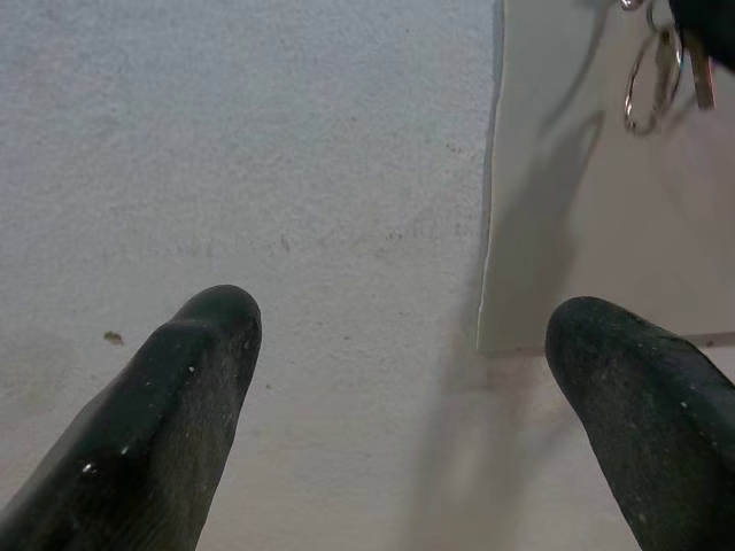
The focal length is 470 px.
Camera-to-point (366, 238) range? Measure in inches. 8.8 inches.
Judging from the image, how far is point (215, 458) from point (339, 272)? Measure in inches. 6.0 inches.
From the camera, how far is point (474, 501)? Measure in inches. 12.2 inches.
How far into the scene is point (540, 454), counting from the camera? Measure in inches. 11.8 inches.
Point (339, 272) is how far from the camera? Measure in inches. 9.0 inches.
